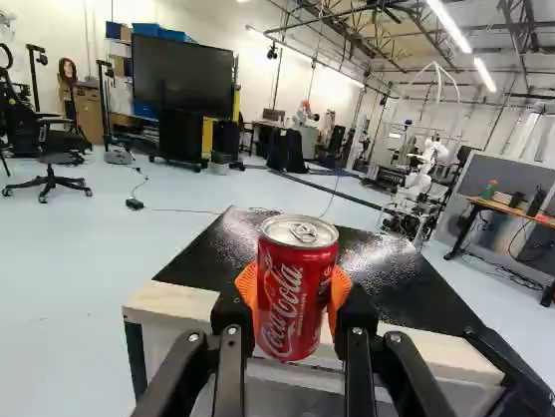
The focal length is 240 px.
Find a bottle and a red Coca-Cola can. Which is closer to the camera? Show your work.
Bottle: pixel (489, 189), depth ≈ 259.8 cm
Red Coca-Cola can: pixel (297, 243), depth ≈ 15.1 cm
Compare the depths: 15.1 < 259.8
Answer: red Coca-Cola can
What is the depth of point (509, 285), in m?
2.451
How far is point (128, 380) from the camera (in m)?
0.888
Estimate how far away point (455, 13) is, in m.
5.094
